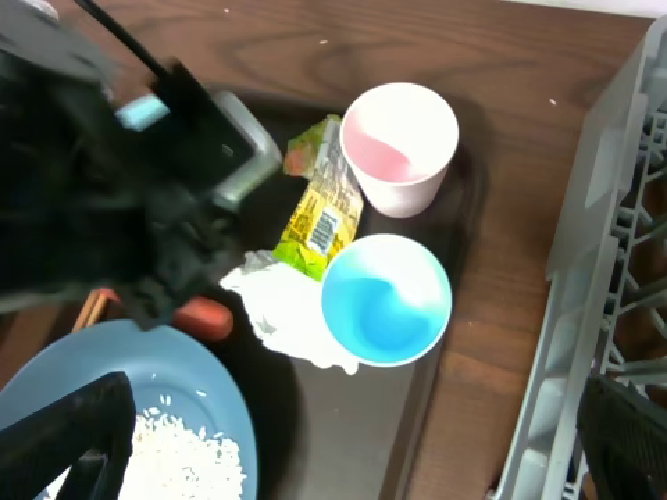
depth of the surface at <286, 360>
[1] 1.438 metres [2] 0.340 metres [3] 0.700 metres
[2] 0.340 metres

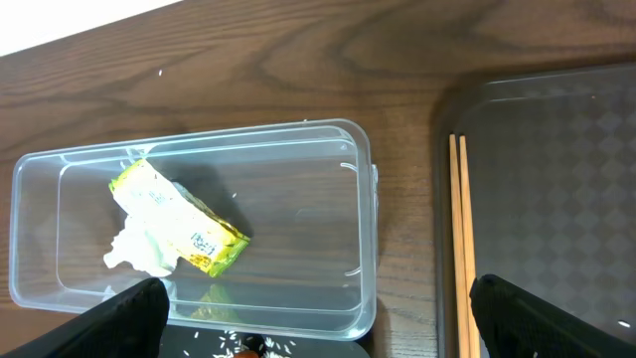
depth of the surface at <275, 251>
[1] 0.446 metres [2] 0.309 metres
[2] 0.309 metres

